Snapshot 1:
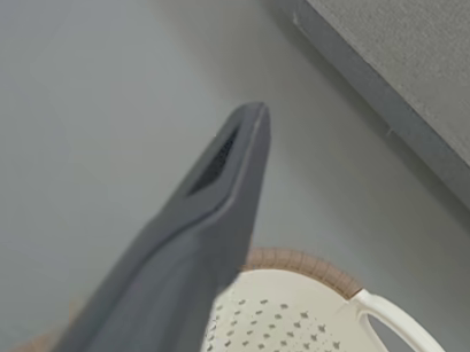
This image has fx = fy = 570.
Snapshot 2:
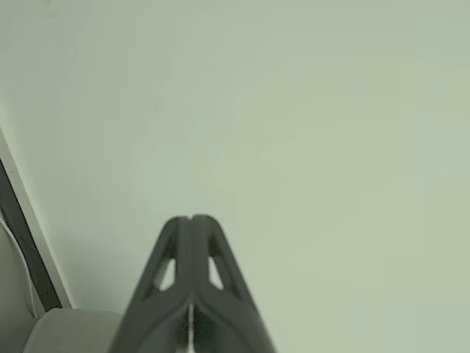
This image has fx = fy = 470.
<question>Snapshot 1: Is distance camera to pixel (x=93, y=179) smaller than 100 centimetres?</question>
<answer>Yes</answer>
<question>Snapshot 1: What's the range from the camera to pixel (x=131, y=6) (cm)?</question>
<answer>52 centimetres</answer>
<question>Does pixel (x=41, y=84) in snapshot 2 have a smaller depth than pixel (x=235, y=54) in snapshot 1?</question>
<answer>No</answer>
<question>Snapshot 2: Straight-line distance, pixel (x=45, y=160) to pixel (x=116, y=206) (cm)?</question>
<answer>14 centimetres</answer>
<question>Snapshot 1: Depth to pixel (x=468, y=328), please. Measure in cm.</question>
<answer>43 centimetres</answer>
